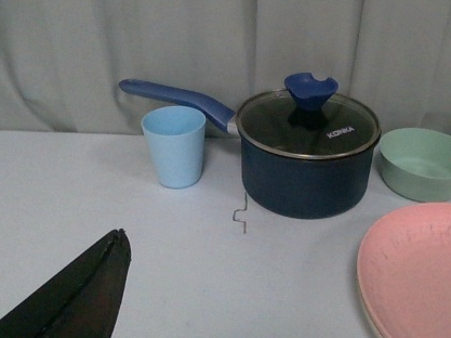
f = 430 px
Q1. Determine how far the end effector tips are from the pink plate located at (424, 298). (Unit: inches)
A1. 13.7

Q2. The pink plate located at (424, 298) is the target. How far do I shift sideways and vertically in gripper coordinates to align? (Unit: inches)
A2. right: 5.7 and down: 9.9

